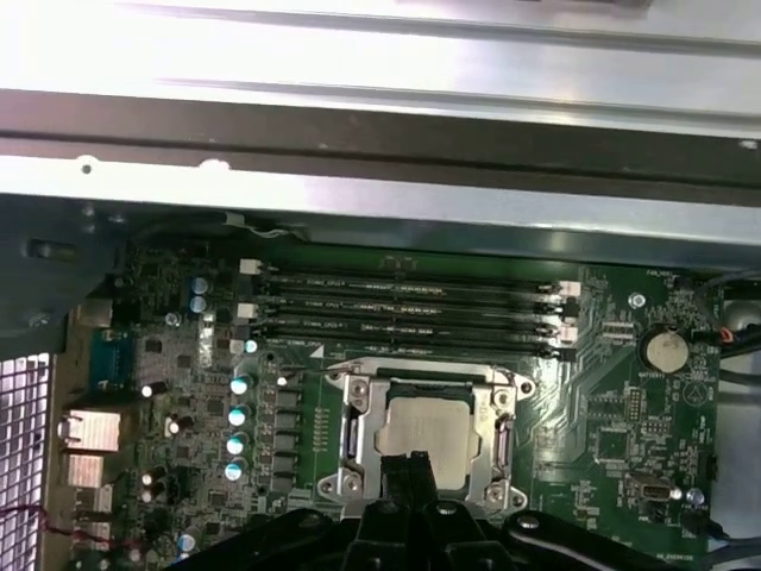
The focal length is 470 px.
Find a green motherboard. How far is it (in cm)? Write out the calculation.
Pixel: (609, 427)
Opposite edges: (141, 404), (716, 401)
Size in pixels = sqrt((716 - 141)^2 + (404 - 401)^2) = 575 px
Real size: about 28.3 cm
Depth = focal length * real size / size in pixels = 470 * 28.3 / 575 = 23.1 cm
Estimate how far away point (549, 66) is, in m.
0.256
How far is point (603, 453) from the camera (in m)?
0.231
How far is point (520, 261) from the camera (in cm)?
22.2
